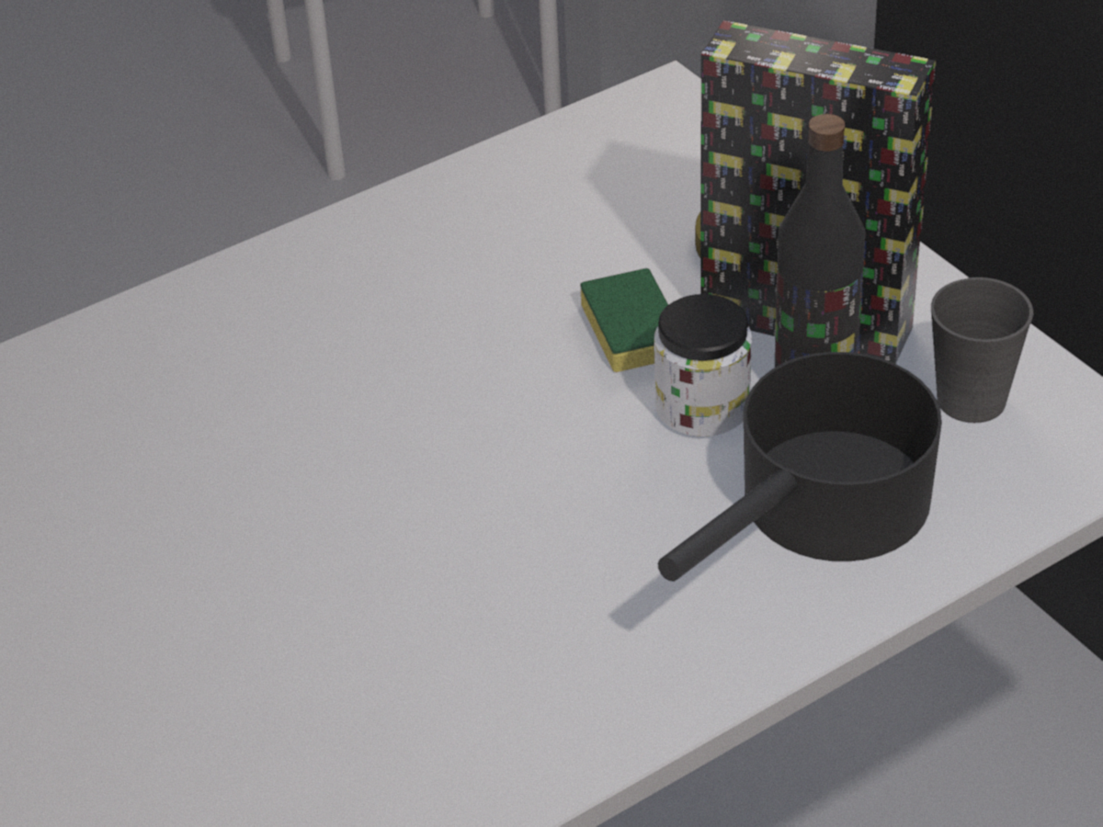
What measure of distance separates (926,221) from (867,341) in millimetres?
705

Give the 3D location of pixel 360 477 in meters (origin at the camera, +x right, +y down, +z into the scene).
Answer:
(-0.173, 0.058, 2.019)

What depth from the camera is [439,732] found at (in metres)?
1.793

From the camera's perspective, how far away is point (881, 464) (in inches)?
78.58

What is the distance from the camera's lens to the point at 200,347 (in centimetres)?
216.5

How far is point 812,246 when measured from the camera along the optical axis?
1.925m

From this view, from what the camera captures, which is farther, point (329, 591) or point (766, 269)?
point (766, 269)

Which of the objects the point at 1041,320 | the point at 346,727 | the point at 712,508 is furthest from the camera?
the point at 1041,320

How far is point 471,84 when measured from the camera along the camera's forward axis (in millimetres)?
3862

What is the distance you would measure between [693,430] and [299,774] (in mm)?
500

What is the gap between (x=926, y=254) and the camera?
2.224 metres

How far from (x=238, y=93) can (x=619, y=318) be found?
6.266 feet

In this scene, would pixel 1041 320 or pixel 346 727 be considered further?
pixel 1041 320

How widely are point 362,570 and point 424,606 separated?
71mm

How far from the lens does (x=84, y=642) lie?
6.179ft

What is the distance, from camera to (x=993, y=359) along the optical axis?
6.468ft

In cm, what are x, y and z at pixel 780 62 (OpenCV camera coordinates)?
(20.0, -30.6, 194.3)
